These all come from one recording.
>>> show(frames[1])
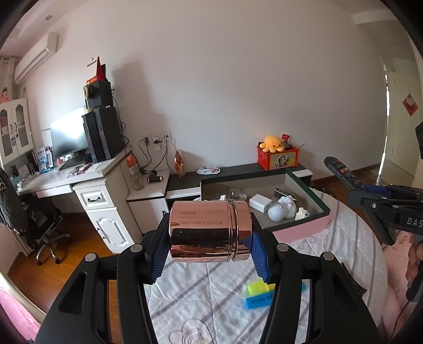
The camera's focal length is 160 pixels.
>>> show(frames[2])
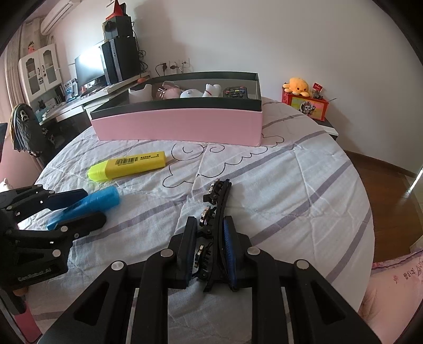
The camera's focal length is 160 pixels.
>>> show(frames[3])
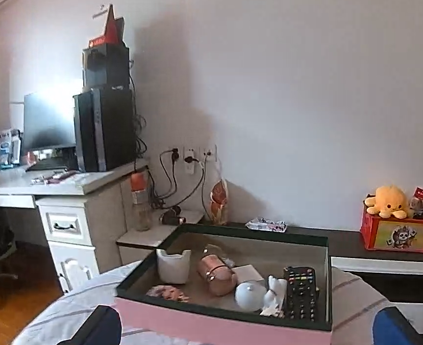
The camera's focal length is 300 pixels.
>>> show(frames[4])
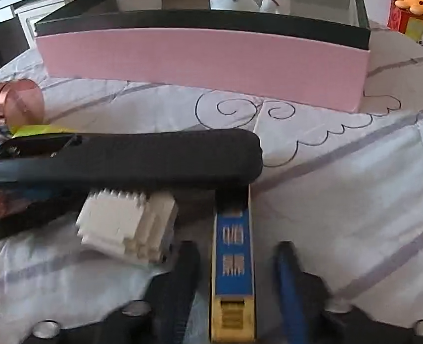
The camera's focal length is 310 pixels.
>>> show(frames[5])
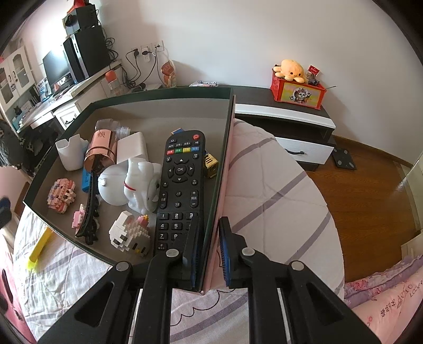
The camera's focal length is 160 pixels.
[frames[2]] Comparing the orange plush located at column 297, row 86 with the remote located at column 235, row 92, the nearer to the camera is the remote.
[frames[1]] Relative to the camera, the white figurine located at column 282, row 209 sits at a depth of 12.9 inches.
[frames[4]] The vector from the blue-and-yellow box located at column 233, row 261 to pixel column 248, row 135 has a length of 2.2 inches.
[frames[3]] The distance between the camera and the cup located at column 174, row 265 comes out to 17.7 inches.
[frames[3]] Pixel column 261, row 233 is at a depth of 20.8 inches.
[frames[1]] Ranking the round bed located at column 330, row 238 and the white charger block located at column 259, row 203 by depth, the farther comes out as the white charger block.
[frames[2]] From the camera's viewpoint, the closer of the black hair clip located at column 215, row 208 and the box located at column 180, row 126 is the black hair clip.
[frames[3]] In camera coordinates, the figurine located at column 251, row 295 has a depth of 14.3 inches.
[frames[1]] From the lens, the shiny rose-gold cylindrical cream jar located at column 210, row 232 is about 3.5 inches away.
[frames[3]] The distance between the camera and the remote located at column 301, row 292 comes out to 14.8 inches.
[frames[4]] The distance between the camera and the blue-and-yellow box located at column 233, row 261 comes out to 3.9 inches.
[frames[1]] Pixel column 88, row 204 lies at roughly 34.3 inches from the camera.
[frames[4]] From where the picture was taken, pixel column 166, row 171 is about 4.7 inches away.
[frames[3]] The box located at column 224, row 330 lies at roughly 12.5 inches from the camera.
